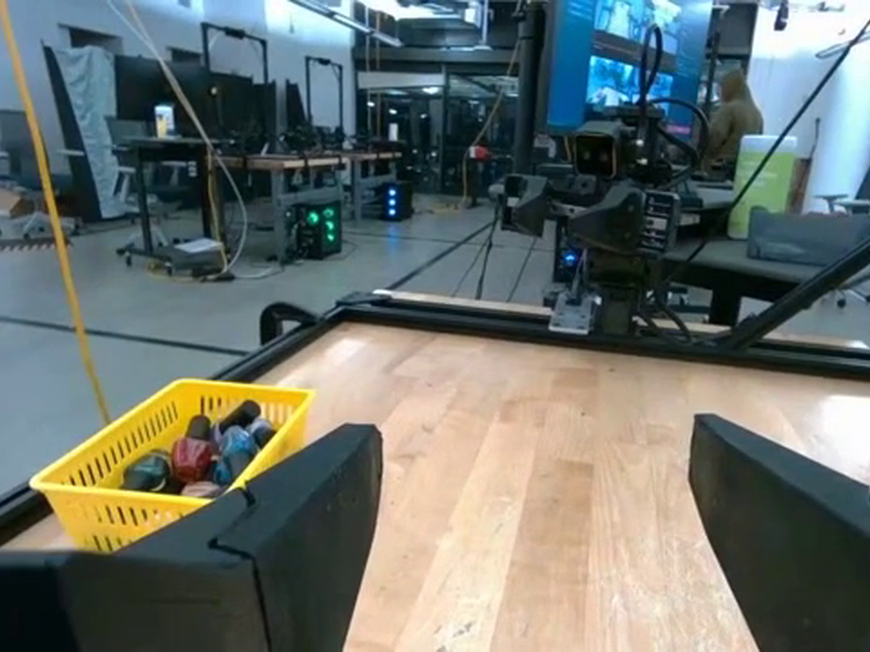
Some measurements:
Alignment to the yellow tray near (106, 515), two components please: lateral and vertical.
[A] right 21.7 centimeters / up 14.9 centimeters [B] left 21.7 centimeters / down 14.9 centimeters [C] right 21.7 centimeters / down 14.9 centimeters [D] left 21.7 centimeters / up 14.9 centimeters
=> B
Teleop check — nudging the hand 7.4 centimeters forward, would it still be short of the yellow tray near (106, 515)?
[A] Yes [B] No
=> A
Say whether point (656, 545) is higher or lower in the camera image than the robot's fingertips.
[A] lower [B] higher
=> A
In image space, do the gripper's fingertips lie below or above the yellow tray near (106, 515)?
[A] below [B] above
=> B
